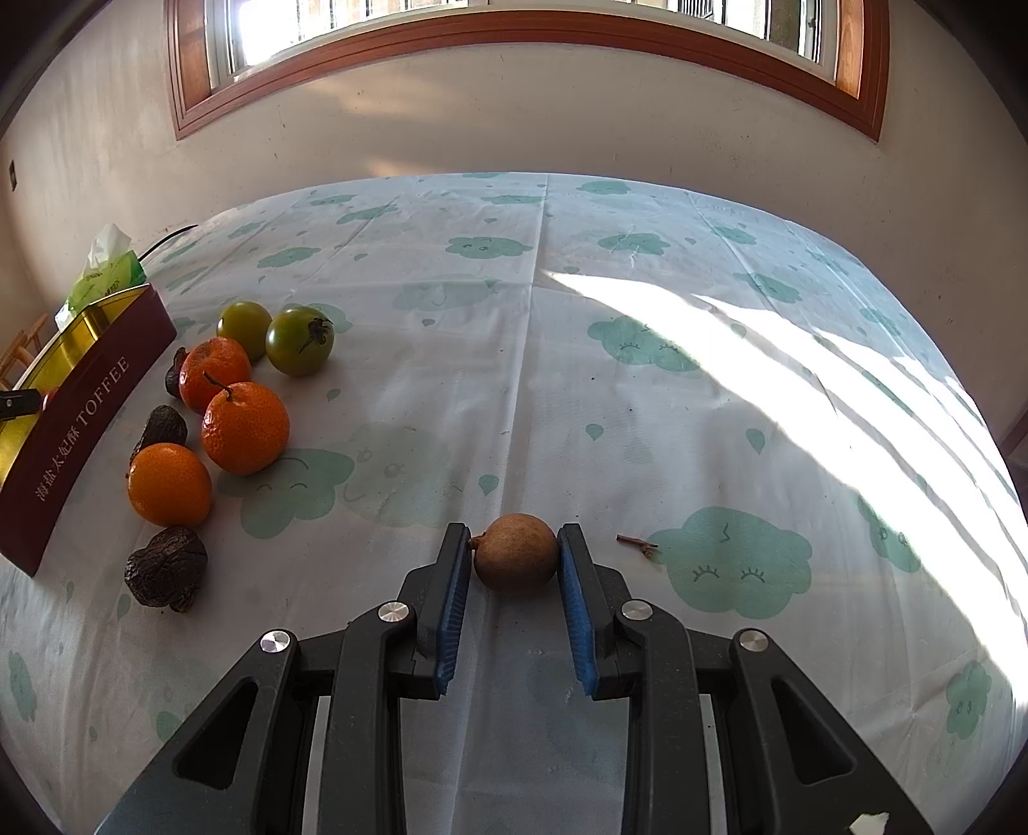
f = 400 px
Q: For someone facing the lens head-on, which arm, right or left, could reach the cloth at column 771, row 359 without crossing their body?
A: Left.
Q: Splitting the image down the middle, would the left piece hold less or more of the cloth at column 771, row 359 than the right piece?
A: Less.
